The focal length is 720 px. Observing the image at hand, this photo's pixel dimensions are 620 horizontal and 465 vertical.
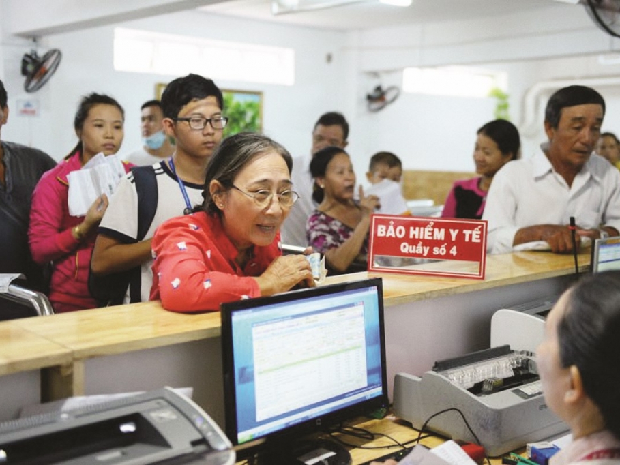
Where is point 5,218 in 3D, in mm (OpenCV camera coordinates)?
(-1280, -59, 3017)

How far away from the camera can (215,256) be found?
181 centimetres

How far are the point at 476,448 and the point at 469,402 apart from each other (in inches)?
4.4

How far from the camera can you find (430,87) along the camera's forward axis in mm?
11321

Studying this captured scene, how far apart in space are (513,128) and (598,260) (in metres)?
1.94

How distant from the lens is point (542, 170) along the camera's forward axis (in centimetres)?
292

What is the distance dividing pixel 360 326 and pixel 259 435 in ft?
1.24

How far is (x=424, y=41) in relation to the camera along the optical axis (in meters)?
9.06

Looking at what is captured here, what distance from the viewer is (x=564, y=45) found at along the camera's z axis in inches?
309

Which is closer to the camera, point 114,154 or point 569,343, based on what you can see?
point 569,343

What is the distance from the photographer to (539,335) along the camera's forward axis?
2121mm

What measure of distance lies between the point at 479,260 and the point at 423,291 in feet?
0.80

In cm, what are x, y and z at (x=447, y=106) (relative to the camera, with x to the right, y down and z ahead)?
(224, -206, 1165)

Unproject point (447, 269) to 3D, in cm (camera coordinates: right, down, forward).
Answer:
(45, 12, 235)

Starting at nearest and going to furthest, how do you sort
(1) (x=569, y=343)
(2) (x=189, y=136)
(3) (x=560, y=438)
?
(1) (x=569, y=343) → (3) (x=560, y=438) → (2) (x=189, y=136)

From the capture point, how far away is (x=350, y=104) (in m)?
9.84

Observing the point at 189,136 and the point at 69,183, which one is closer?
the point at 189,136

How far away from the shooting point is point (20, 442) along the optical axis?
1.12 m

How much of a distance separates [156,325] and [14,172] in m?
1.86

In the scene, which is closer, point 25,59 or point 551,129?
point 551,129

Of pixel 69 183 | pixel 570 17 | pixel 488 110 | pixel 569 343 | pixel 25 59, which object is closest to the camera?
pixel 569 343

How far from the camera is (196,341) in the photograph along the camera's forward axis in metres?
1.68

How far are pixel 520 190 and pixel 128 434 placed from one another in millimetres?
2117
